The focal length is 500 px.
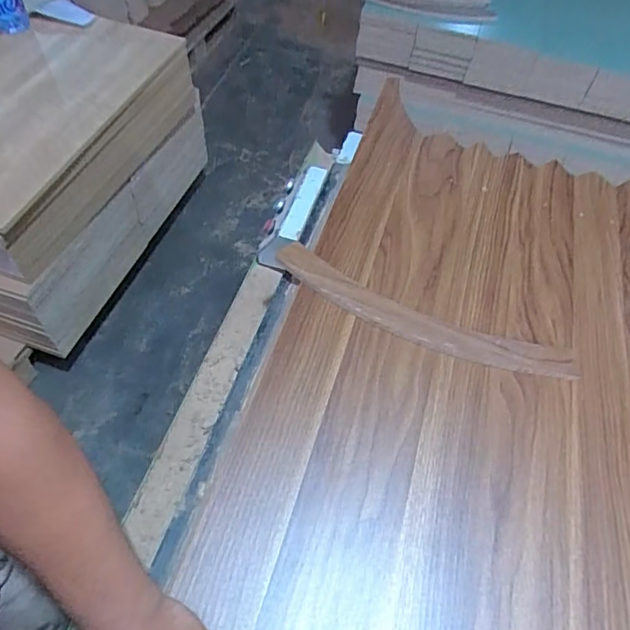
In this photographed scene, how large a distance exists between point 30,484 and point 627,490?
24.70 inches

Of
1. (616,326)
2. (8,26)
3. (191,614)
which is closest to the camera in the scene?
(191,614)

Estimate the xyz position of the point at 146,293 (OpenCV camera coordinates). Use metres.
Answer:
(-0.604, -0.078, 1.811)

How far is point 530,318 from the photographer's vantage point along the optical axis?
28.95 inches

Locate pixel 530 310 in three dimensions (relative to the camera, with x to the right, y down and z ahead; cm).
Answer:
(32.0, -0.7, 74.7)

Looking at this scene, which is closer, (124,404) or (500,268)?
(500,268)

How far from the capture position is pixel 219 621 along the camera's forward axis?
1.637ft

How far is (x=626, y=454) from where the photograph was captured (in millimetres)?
624

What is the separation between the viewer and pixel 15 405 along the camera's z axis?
0.32 metres

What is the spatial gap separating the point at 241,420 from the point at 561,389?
0.42 metres

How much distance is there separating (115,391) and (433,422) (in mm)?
1200

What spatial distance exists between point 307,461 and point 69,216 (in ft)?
3.31

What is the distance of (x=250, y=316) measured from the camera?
0.86 metres

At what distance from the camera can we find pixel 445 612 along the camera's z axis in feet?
1.68

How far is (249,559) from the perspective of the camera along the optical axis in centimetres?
53.2

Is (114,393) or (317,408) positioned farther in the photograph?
(114,393)

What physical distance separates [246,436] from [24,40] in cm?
141.7

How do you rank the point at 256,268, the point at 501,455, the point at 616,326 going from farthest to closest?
the point at 256,268
the point at 616,326
the point at 501,455

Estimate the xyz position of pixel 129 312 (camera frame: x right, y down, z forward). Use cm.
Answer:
(-64.6, -1.0, 175.8)

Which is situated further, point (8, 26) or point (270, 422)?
point (8, 26)

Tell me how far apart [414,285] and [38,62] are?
126.9 cm

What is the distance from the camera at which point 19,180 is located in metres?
1.12

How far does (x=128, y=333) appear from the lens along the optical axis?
1.70 m
